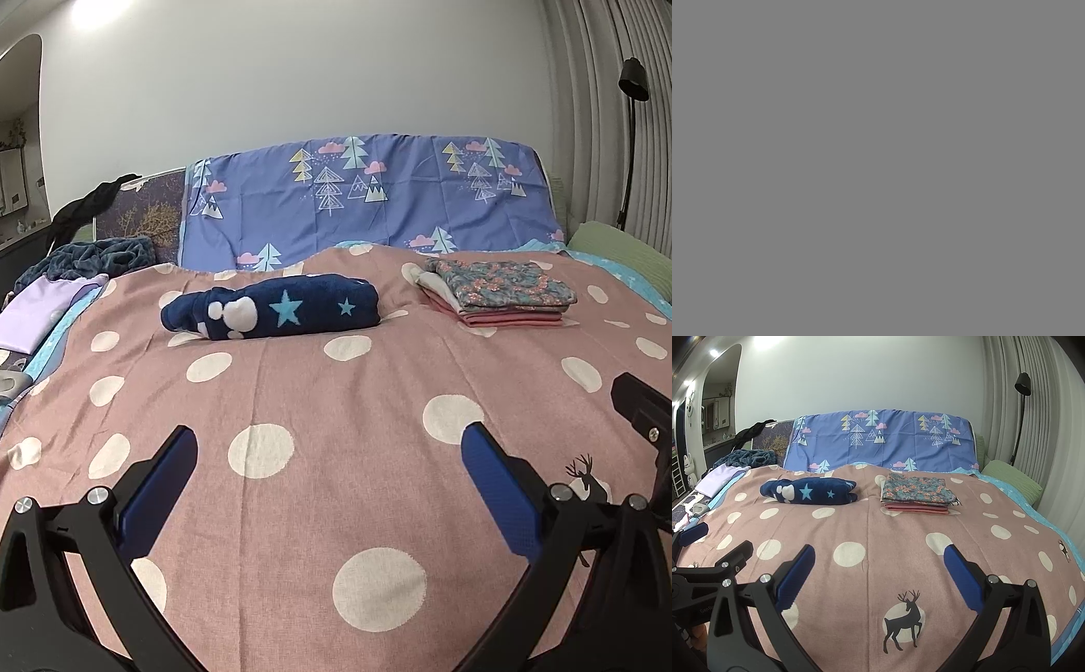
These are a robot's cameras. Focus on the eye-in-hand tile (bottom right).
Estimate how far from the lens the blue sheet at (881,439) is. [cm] That's 108 centimeters.
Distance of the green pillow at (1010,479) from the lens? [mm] That's 783 millimeters.
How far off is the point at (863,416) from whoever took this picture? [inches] Roughly 42 inches from the viewpoint.
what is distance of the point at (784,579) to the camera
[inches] The depth is 3 inches.
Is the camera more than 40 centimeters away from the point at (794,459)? yes
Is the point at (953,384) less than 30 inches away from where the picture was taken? no
